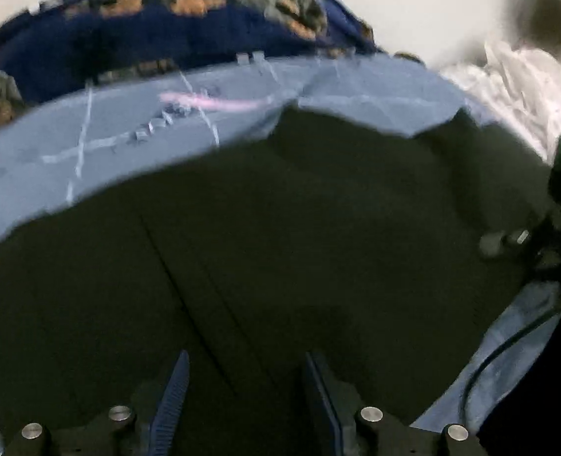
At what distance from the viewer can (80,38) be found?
0.907 feet

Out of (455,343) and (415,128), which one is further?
(415,128)

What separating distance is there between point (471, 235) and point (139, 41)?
1.411 ft

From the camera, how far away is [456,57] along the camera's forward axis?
0.926m

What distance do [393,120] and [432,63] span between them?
83.6cm

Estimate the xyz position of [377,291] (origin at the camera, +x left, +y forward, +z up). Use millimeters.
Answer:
(-51, 150, -31)

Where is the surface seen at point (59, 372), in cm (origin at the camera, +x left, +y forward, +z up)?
(8.9, 8.9, -5.6)

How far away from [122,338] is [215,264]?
55 mm

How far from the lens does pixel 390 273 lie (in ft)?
0.527

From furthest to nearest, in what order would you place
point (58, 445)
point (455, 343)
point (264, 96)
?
point (264, 96) → point (455, 343) → point (58, 445)

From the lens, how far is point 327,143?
238 mm

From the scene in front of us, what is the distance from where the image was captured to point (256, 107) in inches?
11.48

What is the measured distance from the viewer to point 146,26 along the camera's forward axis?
314 mm

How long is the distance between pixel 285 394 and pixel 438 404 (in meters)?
0.087

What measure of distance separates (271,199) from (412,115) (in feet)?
1.042

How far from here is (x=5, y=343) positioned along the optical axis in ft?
0.284

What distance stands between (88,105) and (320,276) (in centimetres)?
32.7

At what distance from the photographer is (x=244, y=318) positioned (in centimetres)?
12.5

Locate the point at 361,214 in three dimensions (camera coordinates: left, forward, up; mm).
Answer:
(-50, 184, 9)

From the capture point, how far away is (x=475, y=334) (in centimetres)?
15.2

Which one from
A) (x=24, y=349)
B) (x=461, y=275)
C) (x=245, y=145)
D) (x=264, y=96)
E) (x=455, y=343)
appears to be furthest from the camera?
(x=264, y=96)

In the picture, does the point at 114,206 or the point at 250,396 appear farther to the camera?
the point at 114,206

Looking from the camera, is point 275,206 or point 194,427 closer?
point 194,427
